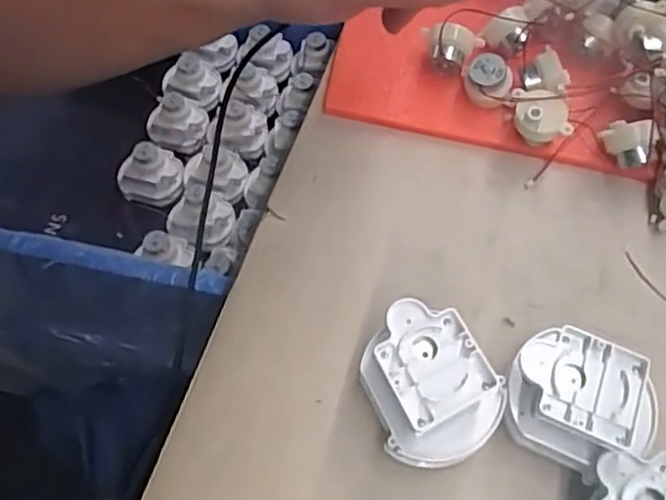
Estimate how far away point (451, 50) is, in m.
0.42
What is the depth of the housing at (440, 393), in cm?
30.8
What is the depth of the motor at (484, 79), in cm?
42.1
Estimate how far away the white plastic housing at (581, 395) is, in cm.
30.8
